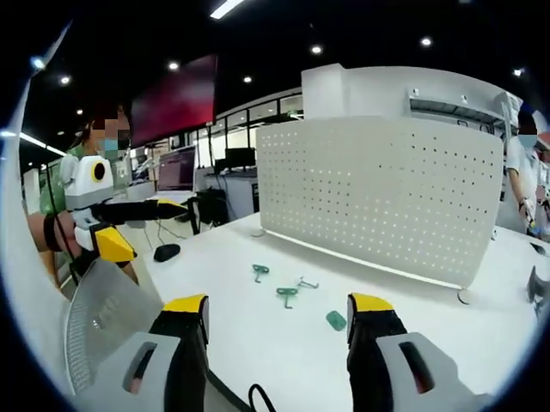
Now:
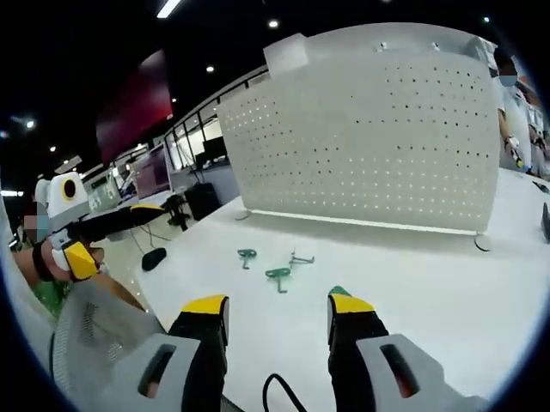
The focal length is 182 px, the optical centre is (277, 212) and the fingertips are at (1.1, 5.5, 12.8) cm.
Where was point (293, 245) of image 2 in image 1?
[301, 270]
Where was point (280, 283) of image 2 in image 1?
[287, 301]
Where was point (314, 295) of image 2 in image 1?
[315, 317]
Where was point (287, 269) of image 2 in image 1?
[295, 290]
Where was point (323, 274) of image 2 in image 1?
[325, 299]
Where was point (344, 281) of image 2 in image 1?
[342, 308]
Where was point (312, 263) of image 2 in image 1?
[316, 289]
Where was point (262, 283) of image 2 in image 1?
[271, 298]
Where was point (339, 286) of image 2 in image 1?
[337, 311]
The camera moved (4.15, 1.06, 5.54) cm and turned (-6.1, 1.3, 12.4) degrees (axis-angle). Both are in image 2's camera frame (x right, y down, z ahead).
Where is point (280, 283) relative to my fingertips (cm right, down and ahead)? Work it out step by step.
In image 1: (287, 301)
Lens distortion: too large to triangulate
Depth: about 30.2 cm
Right of the camera: about 0.5 cm
Down from the camera: about 12.5 cm
From the fingertips = (right, down, depth) - fingertips = (0.5, 12.5, 30.2) - (1.1, 5.5, 12.8) = (-0.6, 7.0, 17.4) cm
Would the fingertips close on that exact spot? no
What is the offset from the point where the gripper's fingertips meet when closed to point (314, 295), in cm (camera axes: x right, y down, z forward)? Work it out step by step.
In image 1: (315, 317)
Lens distortion: too large to triangulate
Depth: about 26.0 cm
Right of the camera: about 5.7 cm
Down from the camera: about 13.1 cm
From the fingertips = (right, down, depth) - fingertips = (5.7, 13.1, 26.0) - (1.1, 5.5, 12.8) = (4.6, 7.6, 13.2) cm
Would the fingertips close on that exact spot? no
